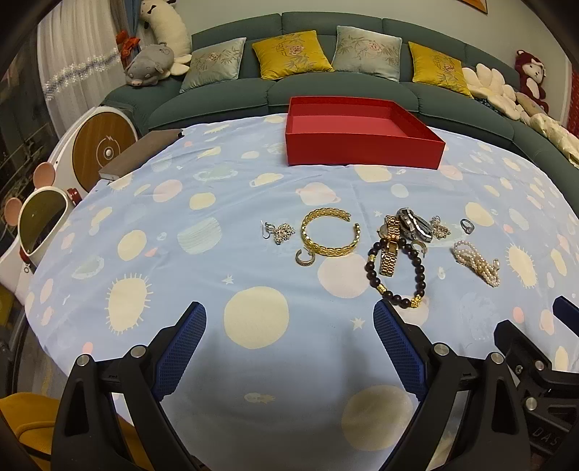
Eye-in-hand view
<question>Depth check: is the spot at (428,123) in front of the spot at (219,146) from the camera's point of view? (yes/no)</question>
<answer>no</answer>
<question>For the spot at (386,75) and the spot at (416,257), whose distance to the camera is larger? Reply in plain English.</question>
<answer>The spot at (386,75), by depth.</answer>
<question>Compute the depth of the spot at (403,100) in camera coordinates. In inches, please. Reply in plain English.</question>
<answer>Its depth is about 30.4 inches.</answer>
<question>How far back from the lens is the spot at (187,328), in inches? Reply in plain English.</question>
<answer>Somewhere near 3.6 inches.</answer>
